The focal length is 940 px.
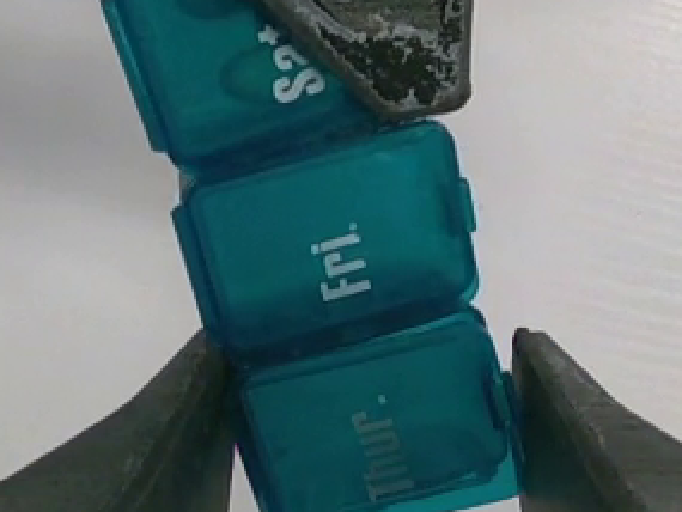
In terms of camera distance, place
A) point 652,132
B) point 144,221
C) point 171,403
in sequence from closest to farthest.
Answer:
point 171,403 < point 652,132 < point 144,221

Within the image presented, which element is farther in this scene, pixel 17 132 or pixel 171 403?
pixel 17 132

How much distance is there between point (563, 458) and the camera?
0.329 feet

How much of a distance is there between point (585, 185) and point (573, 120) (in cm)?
2.2

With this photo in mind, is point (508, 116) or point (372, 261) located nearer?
point (372, 261)

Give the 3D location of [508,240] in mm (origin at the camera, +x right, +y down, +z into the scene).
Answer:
(57, -5, 313)

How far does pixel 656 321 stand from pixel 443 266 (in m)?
0.195

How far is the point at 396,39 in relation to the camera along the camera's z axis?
4.58 inches

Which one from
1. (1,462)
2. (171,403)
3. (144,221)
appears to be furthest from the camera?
(1,462)

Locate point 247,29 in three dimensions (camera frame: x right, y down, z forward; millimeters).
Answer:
(-12, -30, 125)

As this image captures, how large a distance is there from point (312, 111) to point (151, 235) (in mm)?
233

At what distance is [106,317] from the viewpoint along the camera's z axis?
0.359m

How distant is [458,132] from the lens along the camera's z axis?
315 millimetres

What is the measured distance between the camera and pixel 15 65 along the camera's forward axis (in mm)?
363

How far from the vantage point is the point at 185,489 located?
101 millimetres

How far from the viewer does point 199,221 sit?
0.131m

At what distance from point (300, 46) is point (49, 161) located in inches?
10.49

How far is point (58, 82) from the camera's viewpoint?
14.09 inches

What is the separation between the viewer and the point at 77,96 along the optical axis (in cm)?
35.6

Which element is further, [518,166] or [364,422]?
[518,166]

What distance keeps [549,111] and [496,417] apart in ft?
0.642

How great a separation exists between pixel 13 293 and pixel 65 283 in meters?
0.024

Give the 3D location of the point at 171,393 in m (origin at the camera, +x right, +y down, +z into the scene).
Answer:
(-0.021, 0.017, 0.116)
